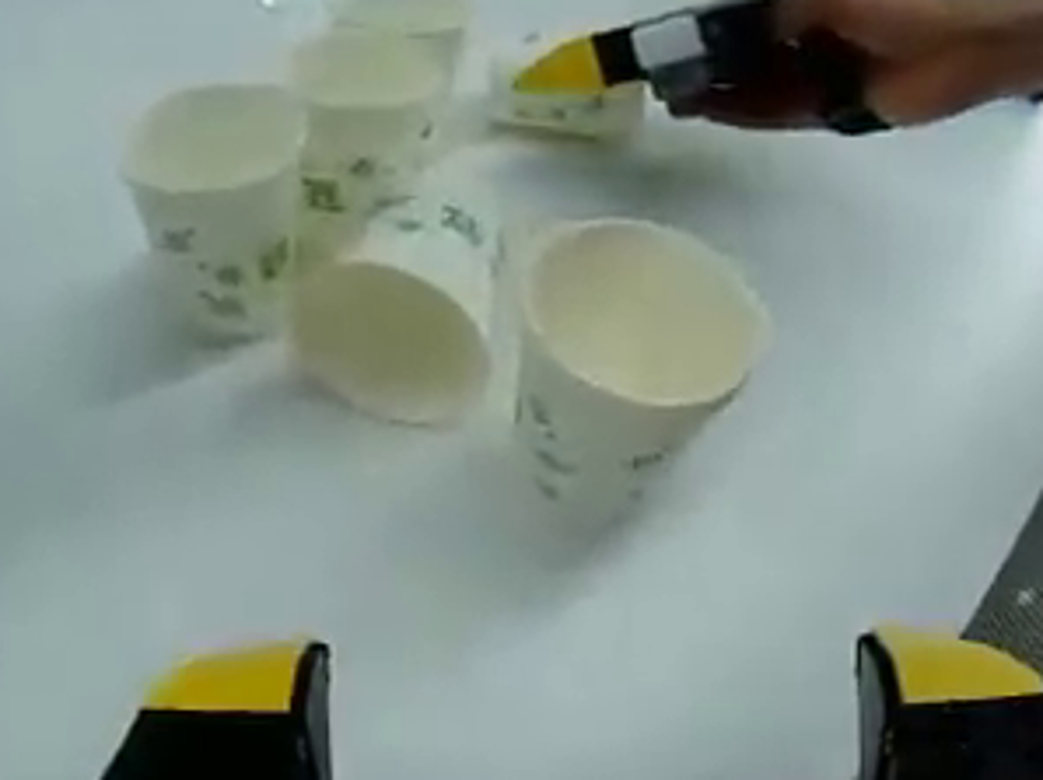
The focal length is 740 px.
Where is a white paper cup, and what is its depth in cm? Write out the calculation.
Location: (397, 323)
Edges: (297, 290), (493, 308)
Span in pixels = √((493 - 297)² + (308 - 290)²) = 197 px
Actual span ≈ 6.8 cm
Distance = focal length · actual span / span in pixels = 740 · 6.8 / 197 = 25.5 cm
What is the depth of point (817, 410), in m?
0.325
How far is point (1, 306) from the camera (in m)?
0.259
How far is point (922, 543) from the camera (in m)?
0.281
